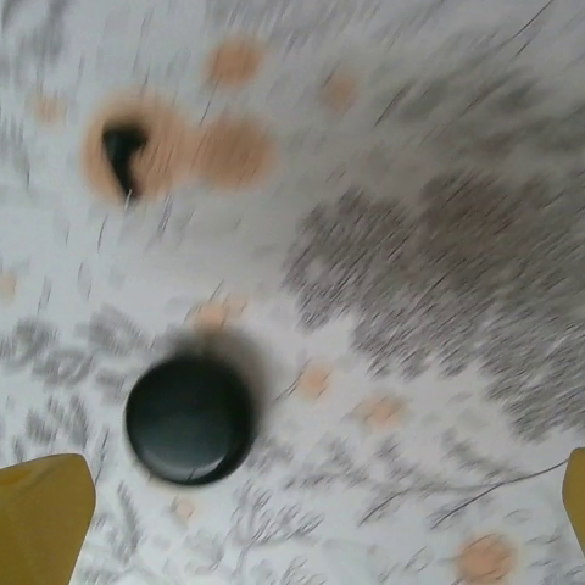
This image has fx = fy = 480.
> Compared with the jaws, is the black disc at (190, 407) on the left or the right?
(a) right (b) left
(b) left
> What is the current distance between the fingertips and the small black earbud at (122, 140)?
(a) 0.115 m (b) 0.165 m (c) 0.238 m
(b) 0.165 m
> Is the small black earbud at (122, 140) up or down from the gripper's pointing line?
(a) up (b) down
(a) up
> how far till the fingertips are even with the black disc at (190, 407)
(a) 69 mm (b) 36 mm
(a) 69 mm
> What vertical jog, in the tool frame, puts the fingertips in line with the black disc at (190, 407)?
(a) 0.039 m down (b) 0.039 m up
(a) 0.039 m down
